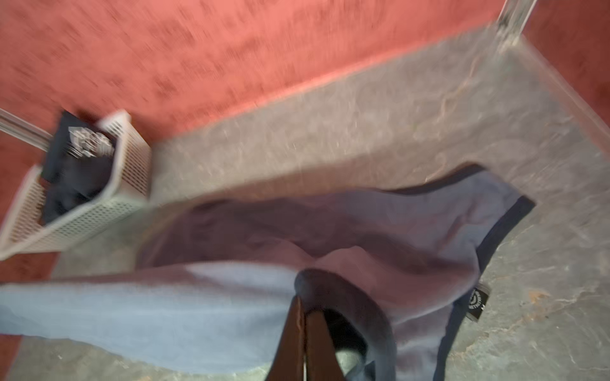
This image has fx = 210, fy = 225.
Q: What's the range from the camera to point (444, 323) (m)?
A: 0.255 m
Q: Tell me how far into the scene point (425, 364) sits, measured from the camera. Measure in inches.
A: 9.7 in
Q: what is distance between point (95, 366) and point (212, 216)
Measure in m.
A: 0.325 m
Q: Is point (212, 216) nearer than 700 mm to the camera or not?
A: yes
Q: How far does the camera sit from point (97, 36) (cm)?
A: 42.2 cm
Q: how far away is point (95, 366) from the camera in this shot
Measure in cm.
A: 39.6 cm
